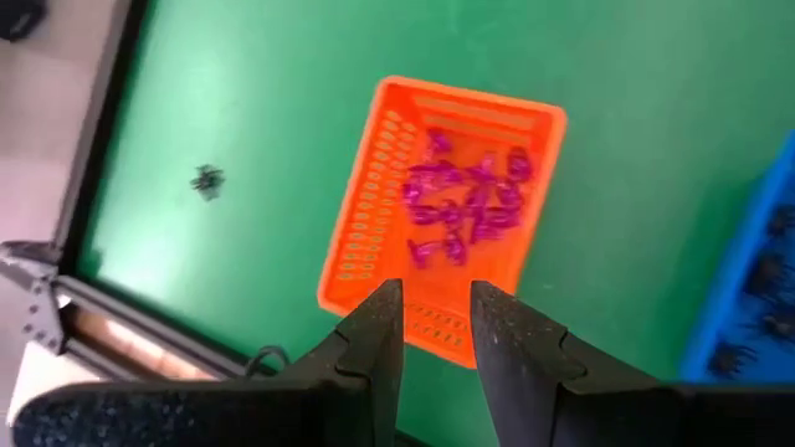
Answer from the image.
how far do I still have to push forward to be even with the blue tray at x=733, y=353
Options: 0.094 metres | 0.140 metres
0.094 metres
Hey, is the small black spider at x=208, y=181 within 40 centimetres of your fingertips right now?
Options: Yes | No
Yes
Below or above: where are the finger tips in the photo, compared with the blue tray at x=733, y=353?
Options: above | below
above
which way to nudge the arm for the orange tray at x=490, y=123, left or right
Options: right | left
right
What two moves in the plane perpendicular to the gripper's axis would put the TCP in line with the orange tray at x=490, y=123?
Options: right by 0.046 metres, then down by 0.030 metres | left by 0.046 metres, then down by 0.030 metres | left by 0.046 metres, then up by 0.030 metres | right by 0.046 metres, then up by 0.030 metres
right by 0.046 metres, then up by 0.030 metres
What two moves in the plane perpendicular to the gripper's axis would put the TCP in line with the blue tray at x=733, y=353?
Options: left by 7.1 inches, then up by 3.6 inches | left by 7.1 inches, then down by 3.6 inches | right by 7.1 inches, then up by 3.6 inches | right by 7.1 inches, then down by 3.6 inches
right by 7.1 inches, then down by 3.6 inches
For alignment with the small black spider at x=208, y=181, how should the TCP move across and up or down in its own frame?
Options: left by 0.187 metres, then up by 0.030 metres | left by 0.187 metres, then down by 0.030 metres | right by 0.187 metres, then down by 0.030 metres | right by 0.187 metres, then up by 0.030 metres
left by 0.187 metres, then down by 0.030 metres
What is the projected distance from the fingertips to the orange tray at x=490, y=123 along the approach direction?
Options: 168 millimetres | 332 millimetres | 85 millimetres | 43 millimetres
168 millimetres
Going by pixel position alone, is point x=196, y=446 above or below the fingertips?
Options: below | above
below
